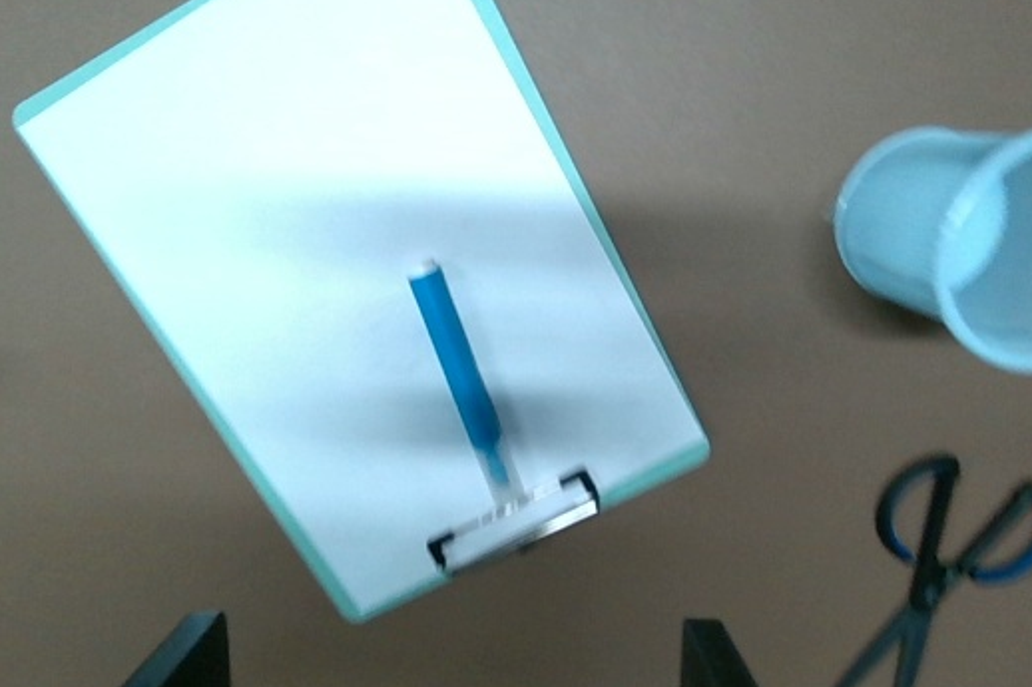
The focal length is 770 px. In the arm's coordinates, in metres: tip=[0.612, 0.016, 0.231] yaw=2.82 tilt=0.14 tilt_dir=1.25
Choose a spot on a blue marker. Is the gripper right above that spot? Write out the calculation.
Blue marker: at (431, 289)
Going straight down, the gripper lands at: (486, 361)
Gap right in the picture ≈ -0.025 m
Gap up in the picture ≈ 0.039 m
Picture right, in the arm's axes = (cos(yaw), sin(yaw)) = (cos(2.82), sin(2.82)) = (-0.949, 0.316)
Picture up, in the arm's axes = (-sin(yaw), cos(yaw)) = (-0.316, -0.949)
Move = gap right × picture right + gap up × picture up = -0.025 × (-0.949, 0.316) + 0.039 × (-0.316, -0.949) = (0.011, -0.045) m
Goal = tip + move = (0.612, 0.016) + (0.011, -0.045) = (0.623, -0.029) m
Distance to move = √(0.011² + (-0.045)²) = 0.046 m
Lined up (within 0.02 m)? 0.046 ≥ 0.02, so no
